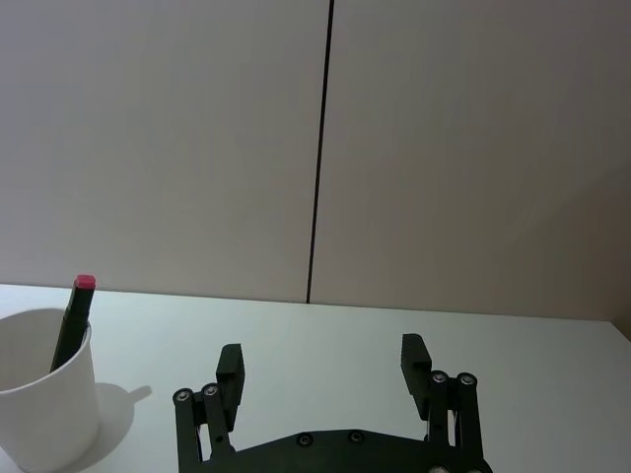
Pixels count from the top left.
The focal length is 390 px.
> the camera and pixel x=168, y=207 less than 100 cm apart?
Yes
> Tell me how far into the scene pixel x=537, y=450 sits, measured from the camera. Round it.
~36 cm
> distance from camera to pixel x=67, y=328? Round it.
~29 cm
> Need depth of pixel x=545, y=421 from the camera. Round it.
~39 cm
> What depth would a depth sensor at the camera report for pixel x=503, y=244? Round it.
~47 cm
> What's the range from the camera to pixel x=322, y=306? Round it.
~51 cm
